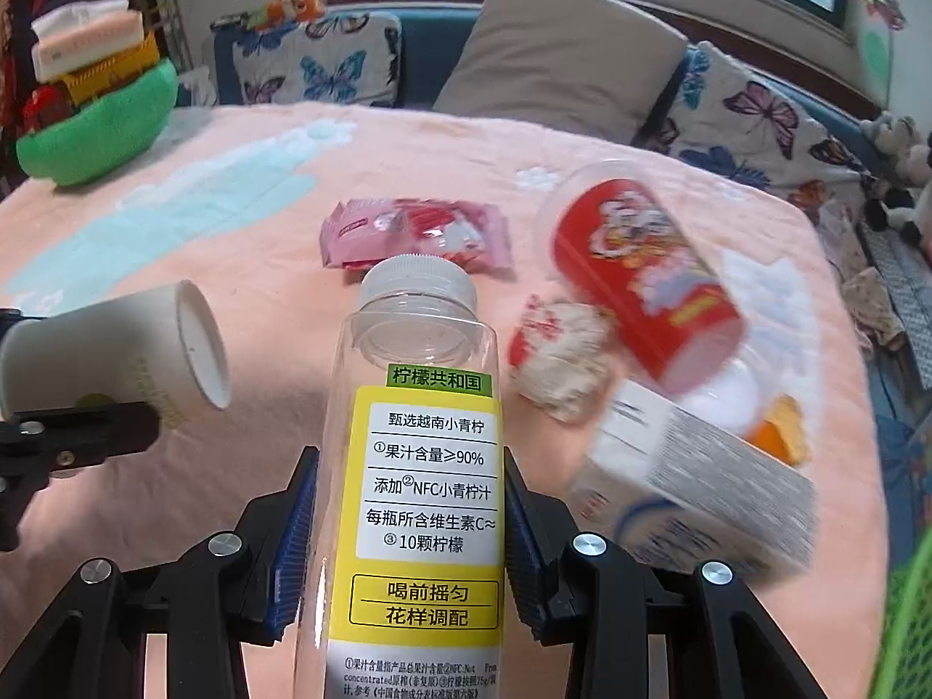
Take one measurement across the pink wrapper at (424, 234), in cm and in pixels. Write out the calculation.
Real size ≈ 12.8 cm
Endpoints: (320, 233), (508, 236)
Size in pixels = sqrt((508 - 320)^2 + (236 - 233)^2) = 188 px
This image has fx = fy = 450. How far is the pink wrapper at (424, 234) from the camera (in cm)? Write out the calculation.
Distance from the camera = focal length * real size / size in pixels = 450 * 12.8 / 188 = 30.6 cm
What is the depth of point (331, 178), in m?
0.396
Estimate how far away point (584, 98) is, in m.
0.849
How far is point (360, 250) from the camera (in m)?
0.277
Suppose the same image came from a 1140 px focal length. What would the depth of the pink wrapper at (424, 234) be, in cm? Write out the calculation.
Distance from the camera = focal length * real size / size in pixels = 1140 * 12.8 / 188 = 77.6 cm
